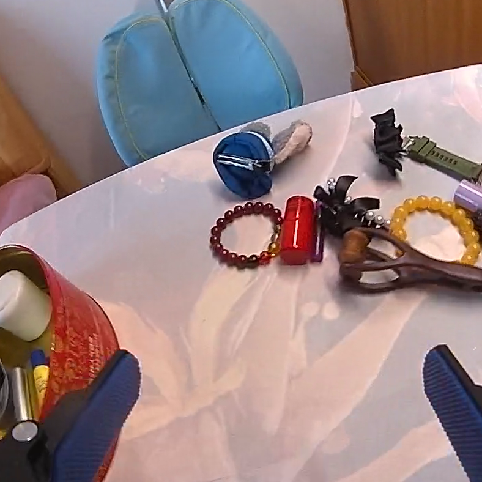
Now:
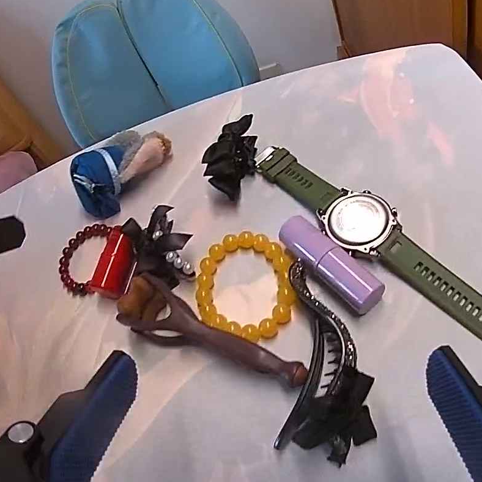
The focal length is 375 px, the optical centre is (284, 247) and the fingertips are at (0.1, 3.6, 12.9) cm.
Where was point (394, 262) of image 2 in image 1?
out of view
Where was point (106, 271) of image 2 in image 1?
[294, 235]
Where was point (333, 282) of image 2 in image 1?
out of view
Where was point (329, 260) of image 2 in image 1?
out of view
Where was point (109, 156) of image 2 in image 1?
[263, 138]
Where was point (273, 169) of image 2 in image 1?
[421, 151]
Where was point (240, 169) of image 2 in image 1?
[399, 150]
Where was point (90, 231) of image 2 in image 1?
[241, 210]
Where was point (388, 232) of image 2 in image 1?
out of view
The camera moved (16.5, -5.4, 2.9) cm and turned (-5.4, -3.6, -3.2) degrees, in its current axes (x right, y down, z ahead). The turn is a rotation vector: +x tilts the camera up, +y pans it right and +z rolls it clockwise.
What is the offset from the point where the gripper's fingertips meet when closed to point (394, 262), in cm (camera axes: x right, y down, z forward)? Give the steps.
In image 1: out of view, so can't triangulate
Depth ≈ 21.9 cm
Right of the camera ≈ 6.6 cm
Down from the camera ≈ 0.9 cm
Offset = (right, down, depth) - fingertips = (6.6, 0.9, 21.9) - (0.1, 3.6, 12.9) = (6.5, -2.7, 9.0) cm
Is that point where the fingertips would close? no
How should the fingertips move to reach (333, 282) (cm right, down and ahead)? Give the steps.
In image 1: out of view, so can't triangulate
Depth ≈ 21.3 cm
Right of the camera = (x - centre x) × depth / focal length = (333 - 284) × 21.3 / 375 = 2.8 cm
Down from the camera = (y - centre y) × depth / focal length = (282 - 247) × 21.3 / 375 = 2.0 cm
Offset = (right, down, depth) - fingertips = (2.8, 2.0, 21.3) - (0.1, 3.6, 12.9) = (2.7, -1.6, 8.4) cm
Is that point where the fingertips would close? no
